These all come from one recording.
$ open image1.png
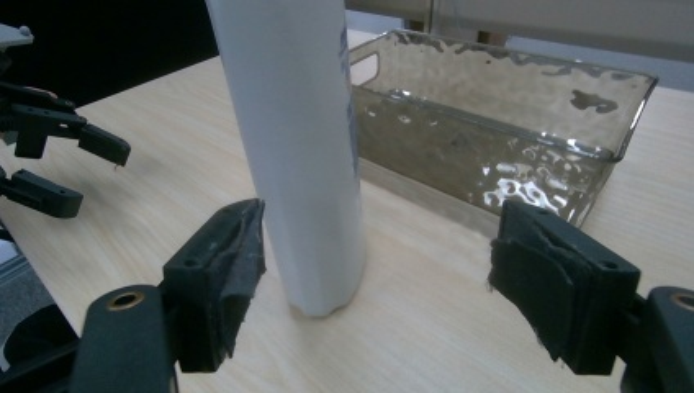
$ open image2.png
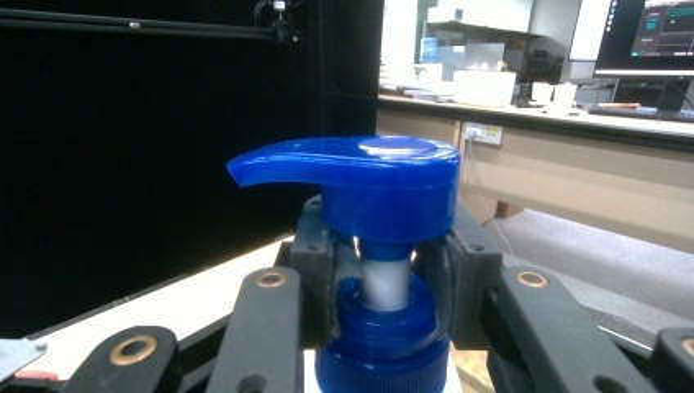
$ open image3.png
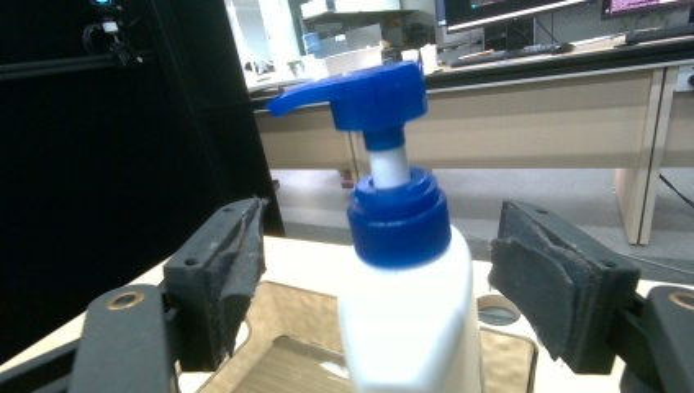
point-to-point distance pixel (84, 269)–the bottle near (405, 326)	141.7 centimetres
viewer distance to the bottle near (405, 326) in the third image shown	10.7 centimetres
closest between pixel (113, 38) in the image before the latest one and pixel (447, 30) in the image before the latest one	pixel (113, 38) in the image before the latest one
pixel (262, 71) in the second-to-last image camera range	136.0 centimetres
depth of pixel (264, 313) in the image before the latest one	6.1 centimetres
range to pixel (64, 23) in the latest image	110.7 centimetres
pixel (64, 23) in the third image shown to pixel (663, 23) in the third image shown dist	217.7 centimetres
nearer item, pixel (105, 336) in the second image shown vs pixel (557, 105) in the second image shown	pixel (105, 336) in the second image shown
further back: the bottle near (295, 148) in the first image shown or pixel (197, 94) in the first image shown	pixel (197, 94) in the first image shown
